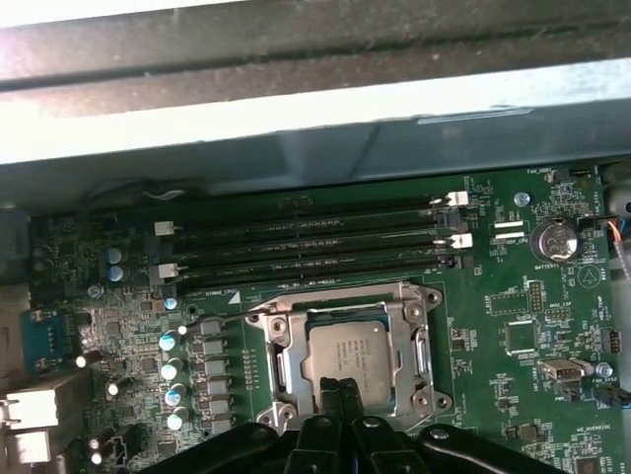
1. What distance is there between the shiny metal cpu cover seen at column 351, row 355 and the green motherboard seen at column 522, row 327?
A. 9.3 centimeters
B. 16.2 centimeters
A
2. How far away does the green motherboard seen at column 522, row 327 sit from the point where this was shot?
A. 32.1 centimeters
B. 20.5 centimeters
B
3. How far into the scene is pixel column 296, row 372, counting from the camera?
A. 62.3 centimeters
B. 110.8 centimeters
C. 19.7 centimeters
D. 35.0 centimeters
C
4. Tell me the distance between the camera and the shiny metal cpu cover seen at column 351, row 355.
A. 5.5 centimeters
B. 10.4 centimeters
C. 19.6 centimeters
C
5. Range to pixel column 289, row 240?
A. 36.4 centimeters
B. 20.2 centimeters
B
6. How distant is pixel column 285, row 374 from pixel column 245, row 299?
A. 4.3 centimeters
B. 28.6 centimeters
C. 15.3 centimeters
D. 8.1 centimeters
A
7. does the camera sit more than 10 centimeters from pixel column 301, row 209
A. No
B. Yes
B
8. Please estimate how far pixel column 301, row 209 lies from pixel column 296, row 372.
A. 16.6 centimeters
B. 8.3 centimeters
B
